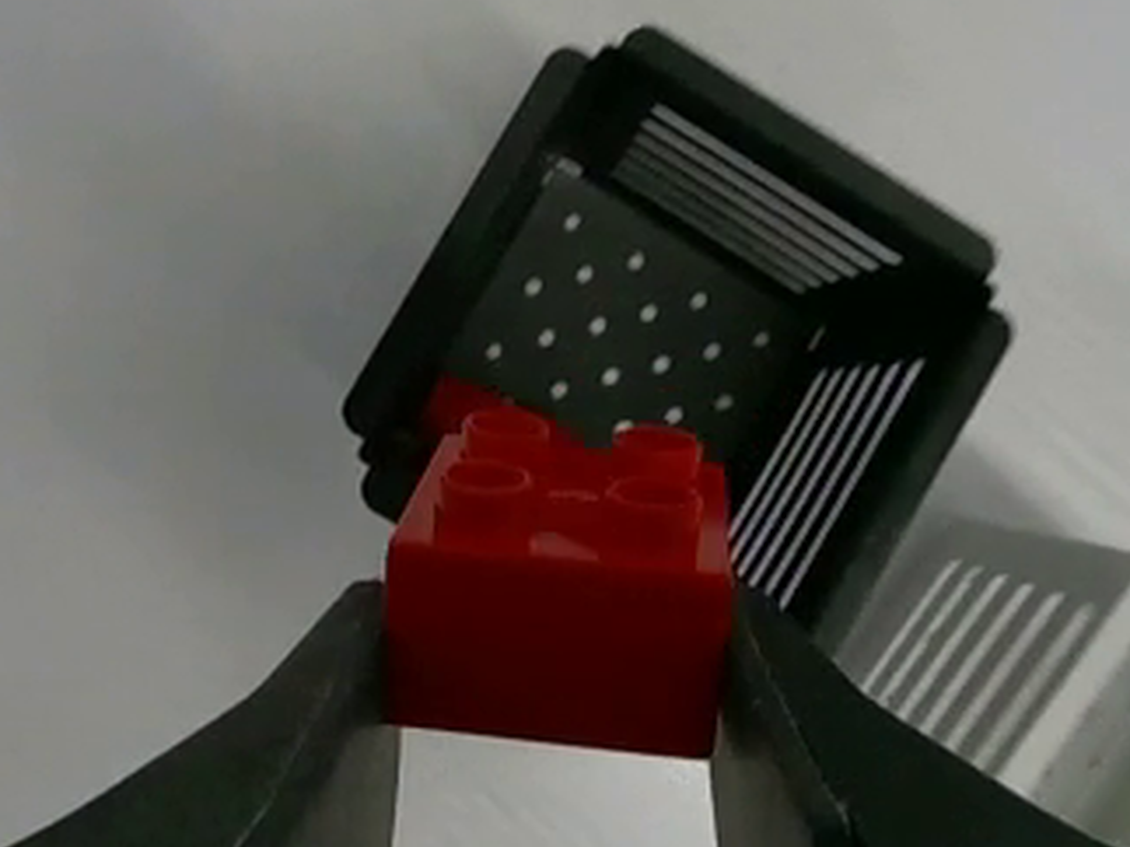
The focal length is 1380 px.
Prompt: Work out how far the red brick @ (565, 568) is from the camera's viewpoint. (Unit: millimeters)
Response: 124 millimeters.

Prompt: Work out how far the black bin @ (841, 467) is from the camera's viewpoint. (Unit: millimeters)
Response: 246 millimeters.

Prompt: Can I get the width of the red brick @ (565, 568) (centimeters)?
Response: 3 centimeters.

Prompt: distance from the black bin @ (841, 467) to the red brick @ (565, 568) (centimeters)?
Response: 13 centimeters.

